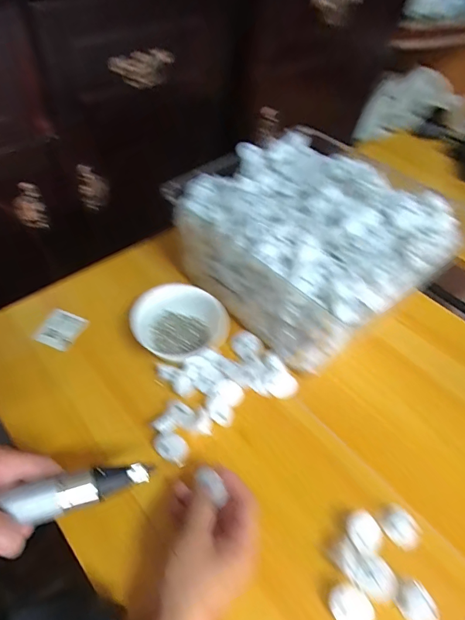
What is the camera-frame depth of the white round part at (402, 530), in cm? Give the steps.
Edge pixels: (383, 510), (417, 544)
Real span parallel to the image plane ~ 4.8 cm
Span in the image = sqrt((417 - 383)**2 + (544 - 510)**2) = 48 px
Focal length ~ 400 px
Distance from the camera = focal length * real span / span in the image = 400 * 4.8 / 48 = 40.0 cm
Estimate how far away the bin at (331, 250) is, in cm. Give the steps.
Edge pixels: (252, 334), (436, 192)
Real span parallel to the image plane ~ 32.0 cm
Span in the image = sqrt((436 - 252)**2 + (334 - 192)**2) = 232 px
Distance from the camera = focal length * real span / span in the image = 400 * 32.0 / 232 = 55.2 cm
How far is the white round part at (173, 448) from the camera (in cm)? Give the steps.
Edge pixels: (154, 448), (188, 448)
Real span parallel to the image plane ~ 3.9 cm
Span in the image = 188 - 154 = 34 px
Distance from the camera = focal length * real span / span in the image = 400 * 3.9 / 34 = 45.9 cm
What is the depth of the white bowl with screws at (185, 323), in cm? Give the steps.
Edge pixels: (128, 323), (229, 323)
Real span parallel to the image plane ~ 13.5 cm
Span in the image = 229 - 128 = 101 px
Distance from the camera = focal length * real span / span in the image = 400 * 13.5 / 101 = 53.5 cm
